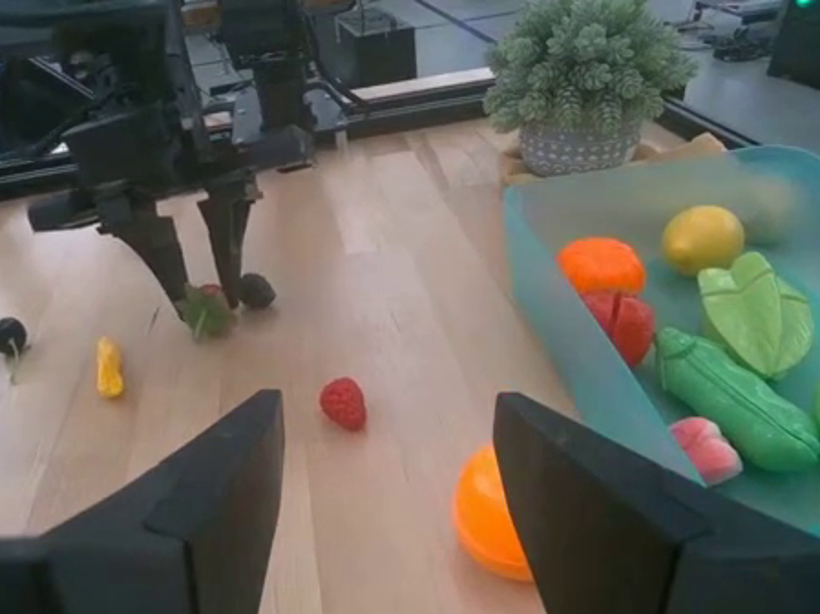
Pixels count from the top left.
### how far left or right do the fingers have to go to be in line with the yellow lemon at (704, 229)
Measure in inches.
right 8.3 in

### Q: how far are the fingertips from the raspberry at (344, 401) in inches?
8.1 in

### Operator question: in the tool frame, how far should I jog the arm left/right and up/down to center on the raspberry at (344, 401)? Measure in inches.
left 0.4 in, then down 3.6 in

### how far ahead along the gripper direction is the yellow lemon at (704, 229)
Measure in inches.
10.1 in

